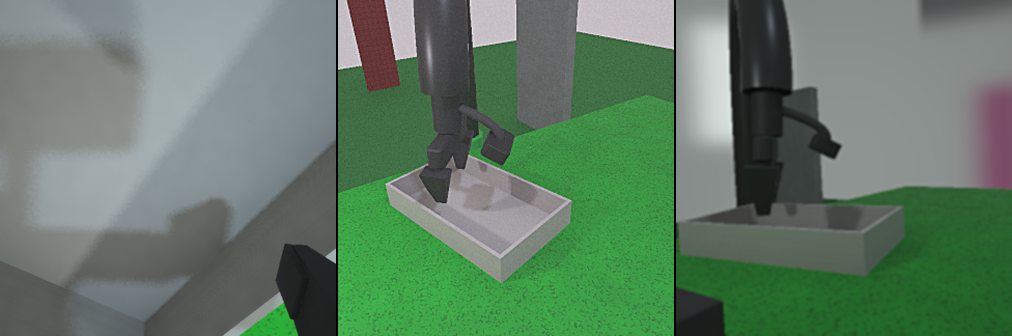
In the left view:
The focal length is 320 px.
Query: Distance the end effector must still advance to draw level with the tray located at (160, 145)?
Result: About 5.3 centimeters, forward only.
